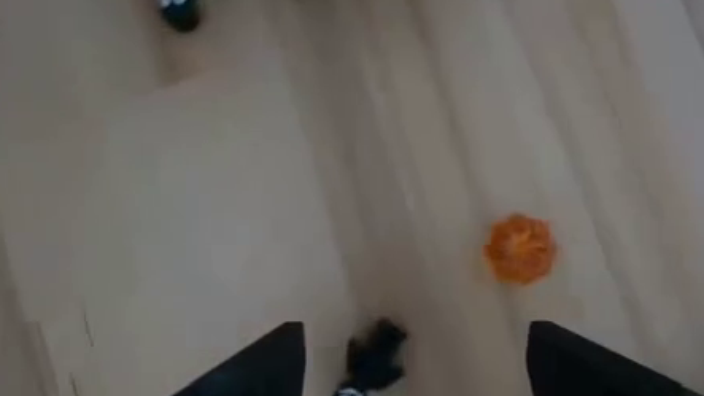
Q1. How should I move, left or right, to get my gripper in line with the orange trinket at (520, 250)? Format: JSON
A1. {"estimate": "right"}

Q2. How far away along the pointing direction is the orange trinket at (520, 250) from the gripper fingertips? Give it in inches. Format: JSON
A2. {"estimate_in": 2.6}

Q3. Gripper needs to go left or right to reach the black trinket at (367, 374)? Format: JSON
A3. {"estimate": "left"}

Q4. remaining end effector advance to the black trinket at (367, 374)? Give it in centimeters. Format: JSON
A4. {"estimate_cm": 4.7}

